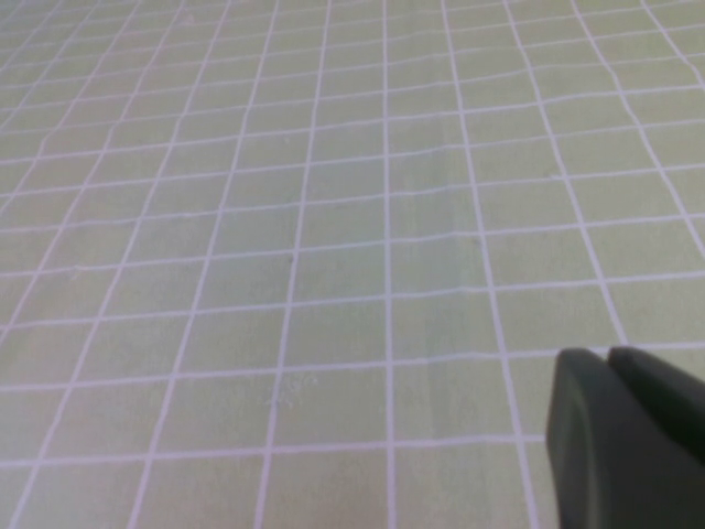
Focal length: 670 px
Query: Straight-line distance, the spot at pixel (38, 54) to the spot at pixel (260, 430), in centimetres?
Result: 56.4 cm
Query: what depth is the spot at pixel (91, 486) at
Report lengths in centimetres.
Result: 28.2 cm
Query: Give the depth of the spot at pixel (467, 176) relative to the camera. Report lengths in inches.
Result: 16.0 in
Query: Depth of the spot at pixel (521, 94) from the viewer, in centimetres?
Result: 47.0 cm
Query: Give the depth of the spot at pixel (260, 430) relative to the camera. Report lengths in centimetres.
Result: 29.0 cm
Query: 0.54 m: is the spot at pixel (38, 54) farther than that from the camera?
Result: yes
